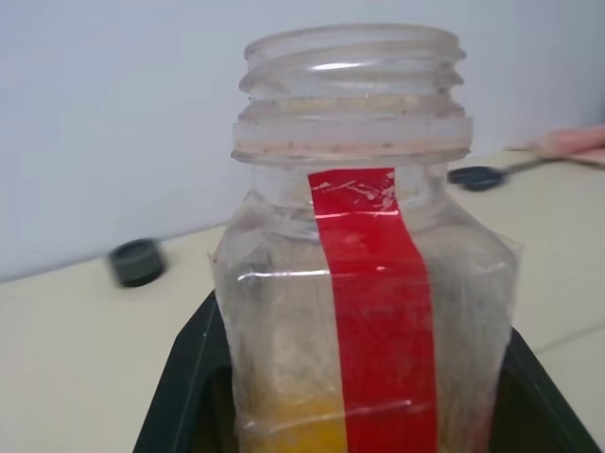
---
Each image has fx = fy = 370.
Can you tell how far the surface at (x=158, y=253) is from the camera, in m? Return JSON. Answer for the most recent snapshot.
{"estimate_m": 0.402}
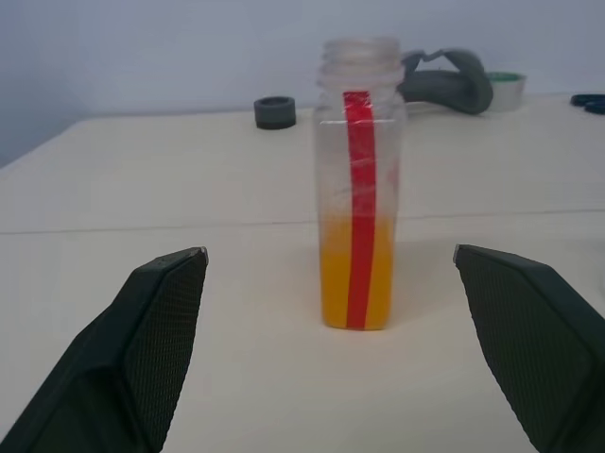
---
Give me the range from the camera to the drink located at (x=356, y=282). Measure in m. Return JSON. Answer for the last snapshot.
{"estimate_m": 0.205}
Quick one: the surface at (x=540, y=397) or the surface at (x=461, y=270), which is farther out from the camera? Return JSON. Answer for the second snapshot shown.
{"estimate": "surface at (x=461, y=270)"}
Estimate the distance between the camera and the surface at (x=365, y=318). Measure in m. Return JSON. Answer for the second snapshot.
{"estimate_m": 0.219}
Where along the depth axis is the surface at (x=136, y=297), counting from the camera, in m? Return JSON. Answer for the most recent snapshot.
{"estimate_m": 0.069}
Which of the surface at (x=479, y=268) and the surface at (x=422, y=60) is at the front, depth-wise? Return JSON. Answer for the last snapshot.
{"estimate": "surface at (x=479, y=268)"}
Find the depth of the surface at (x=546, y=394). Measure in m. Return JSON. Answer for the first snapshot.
{"estimate_m": 0.062}
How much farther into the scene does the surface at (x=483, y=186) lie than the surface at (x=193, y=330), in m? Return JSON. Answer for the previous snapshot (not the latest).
{"estimate_m": 0.378}
